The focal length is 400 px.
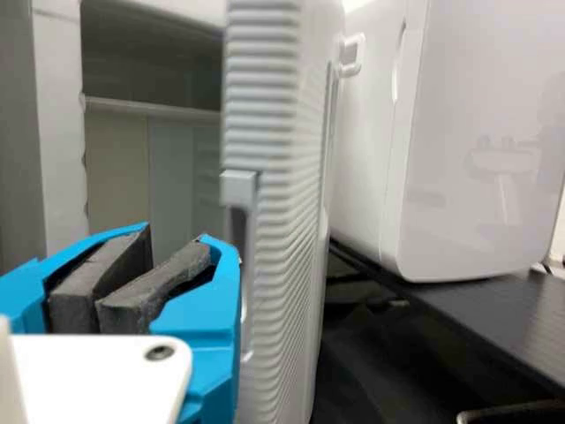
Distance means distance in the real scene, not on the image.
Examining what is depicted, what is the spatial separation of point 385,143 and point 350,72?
111mm

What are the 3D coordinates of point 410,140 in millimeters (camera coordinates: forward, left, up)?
(416, -137, 71)

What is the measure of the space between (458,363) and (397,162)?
304mm

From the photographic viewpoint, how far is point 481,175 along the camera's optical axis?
45.8 cm

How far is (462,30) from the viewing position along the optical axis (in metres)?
0.41

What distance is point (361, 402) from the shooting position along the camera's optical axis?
1.452ft

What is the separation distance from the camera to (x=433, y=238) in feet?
1.48

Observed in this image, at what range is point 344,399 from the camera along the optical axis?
0.45m

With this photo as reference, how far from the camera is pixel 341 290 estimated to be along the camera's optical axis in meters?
0.73

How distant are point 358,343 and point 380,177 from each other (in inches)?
9.84

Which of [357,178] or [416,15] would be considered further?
[357,178]

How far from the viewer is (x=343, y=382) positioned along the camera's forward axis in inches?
18.70

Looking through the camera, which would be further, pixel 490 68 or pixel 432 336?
pixel 432 336

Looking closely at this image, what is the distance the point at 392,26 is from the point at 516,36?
13.5cm

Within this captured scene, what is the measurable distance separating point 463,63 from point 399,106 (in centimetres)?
7.5

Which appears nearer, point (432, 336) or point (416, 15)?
point (416, 15)

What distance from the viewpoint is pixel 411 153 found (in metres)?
0.42

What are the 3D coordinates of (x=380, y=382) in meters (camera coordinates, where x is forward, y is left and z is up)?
(0.482, -0.121, -0.208)

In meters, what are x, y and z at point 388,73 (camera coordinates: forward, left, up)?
(0.438, -0.120, 0.149)

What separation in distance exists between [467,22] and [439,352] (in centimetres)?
42.6

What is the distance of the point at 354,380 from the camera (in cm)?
48.1
